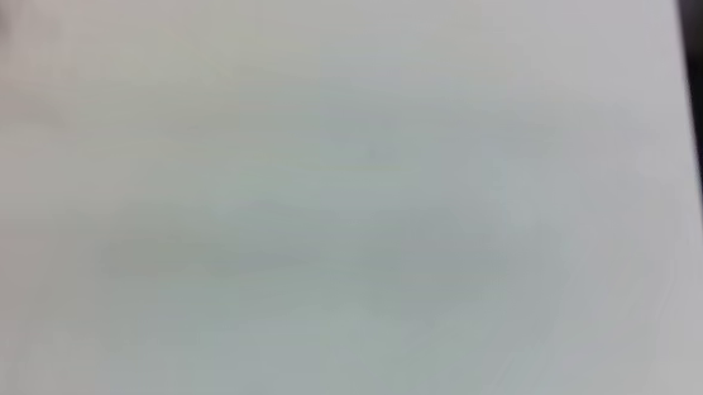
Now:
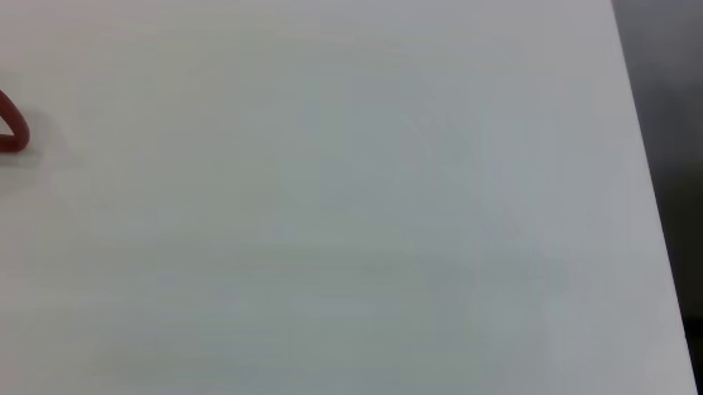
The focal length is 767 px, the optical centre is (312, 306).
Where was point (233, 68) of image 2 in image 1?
out of view
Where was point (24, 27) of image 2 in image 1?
out of view
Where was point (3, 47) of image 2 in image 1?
out of view
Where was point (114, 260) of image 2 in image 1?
[94, 146]
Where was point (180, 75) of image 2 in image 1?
out of view
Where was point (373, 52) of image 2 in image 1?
out of view
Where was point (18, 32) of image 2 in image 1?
out of view
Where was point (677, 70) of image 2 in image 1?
out of view
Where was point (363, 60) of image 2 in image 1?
out of view
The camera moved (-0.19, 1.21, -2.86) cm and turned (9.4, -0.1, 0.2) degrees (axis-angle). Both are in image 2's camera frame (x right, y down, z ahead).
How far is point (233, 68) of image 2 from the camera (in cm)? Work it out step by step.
In image 1: out of view, so can't triangulate
Depth ≈ 62.8 cm
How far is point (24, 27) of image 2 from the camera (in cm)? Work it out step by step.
In image 1: out of view, so can't triangulate
Depth ≈ 64.9 cm
